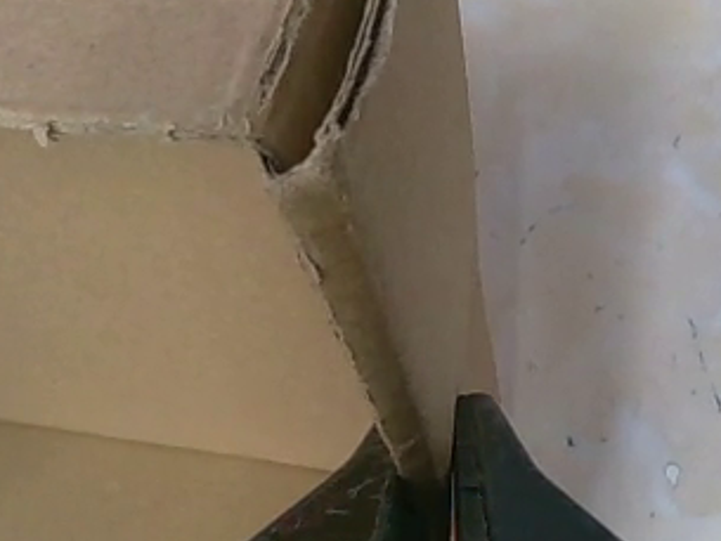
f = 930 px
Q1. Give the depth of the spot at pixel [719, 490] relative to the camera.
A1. Approx. 21.8 centimetres

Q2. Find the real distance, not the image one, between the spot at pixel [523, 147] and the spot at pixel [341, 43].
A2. Approx. 17.2 centimetres

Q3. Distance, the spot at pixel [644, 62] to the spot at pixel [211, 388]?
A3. Approx. 13.7 centimetres

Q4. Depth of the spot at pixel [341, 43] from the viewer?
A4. Approx. 8.2 centimetres

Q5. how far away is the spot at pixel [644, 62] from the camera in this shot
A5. Approx. 23.8 centimetres

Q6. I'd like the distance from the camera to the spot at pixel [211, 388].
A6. Approx. 20.4 centimetres

